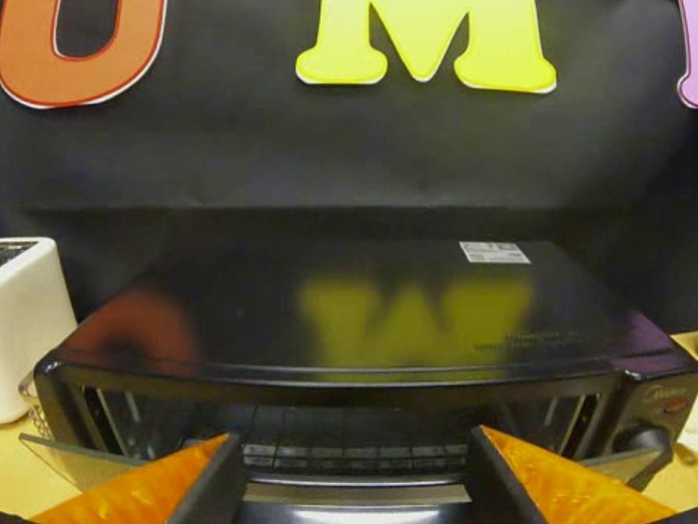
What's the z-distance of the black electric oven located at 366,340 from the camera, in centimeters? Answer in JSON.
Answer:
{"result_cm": 20}
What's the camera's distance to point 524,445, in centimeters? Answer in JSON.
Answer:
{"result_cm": 13}
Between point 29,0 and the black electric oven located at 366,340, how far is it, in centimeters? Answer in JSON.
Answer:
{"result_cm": 67}
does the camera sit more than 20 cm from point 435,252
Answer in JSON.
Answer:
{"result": true}
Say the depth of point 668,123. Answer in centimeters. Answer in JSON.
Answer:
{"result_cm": 53}
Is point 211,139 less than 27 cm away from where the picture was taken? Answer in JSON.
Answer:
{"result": false}
